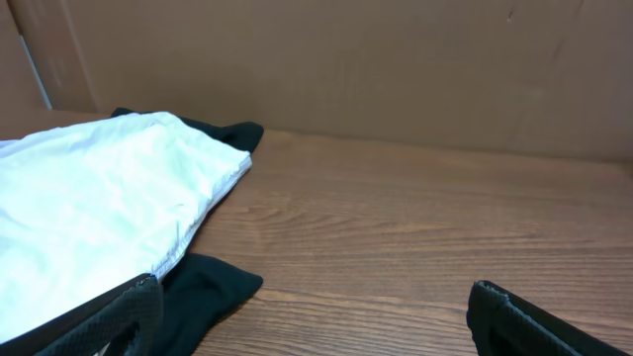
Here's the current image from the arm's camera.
### How far back from the lens is the surface at [89, 221]? (Unit: mm)
About 292 millimeters.

### Please estimate how far the cardboard wall at [396, 69] lies from the surface at [316, 49]. (Unit: mm)
About 140 millimeters.

### what is distance between the surface at [362, 187] and the surface at [513, 111]
(Unit: mm)
About 341 millimeters.

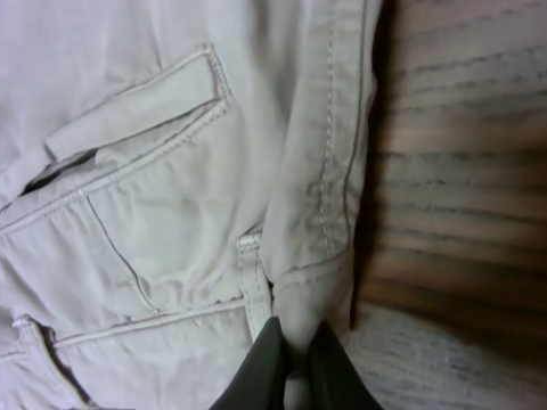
### How far back from the lens is the waistband at [206, 341]? (Unit: mm)
About 136 millimeters.

### Please estimate how far the waistband at [206, 341] lies from the surface at [264, 296]. (Unit: mm)
About 35 millimeters.

### what is distance between the surface at [425, 353] and the surface at [133, 87]
(Unit: mm)
About 127 millimeters.

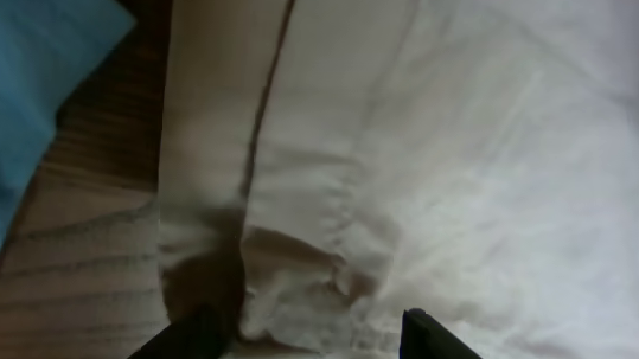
### How far back from the lens is the surface at [410, 224]? (Unit: mm)
About 129 millimeters.

### Please estimate how far the surface at [415, 109] lies from the surface at [556, 341]. (Unit: mm)
About 128 millimeters.

### what is distance between the surface at [142, 76] and the surface at [241, 143]
(Unit: mm)
About 30 millimeters.

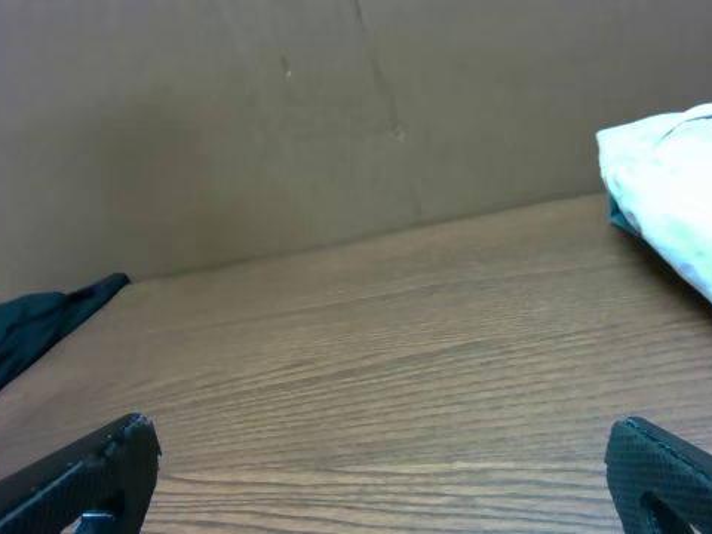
### How far back from the lens is the surface at [333, 233]? (Unit: mm)
About 676 millimeters.

### Please estimate how far the cardboard wall at [208, 119] lies from the surface at [333, 233]. (Unit: mm)
About 217 millimeters.

### what is distance between the surface at [478, 261] and the surface at [592, 281]
(Unit: mm)
About 124 millimeters.

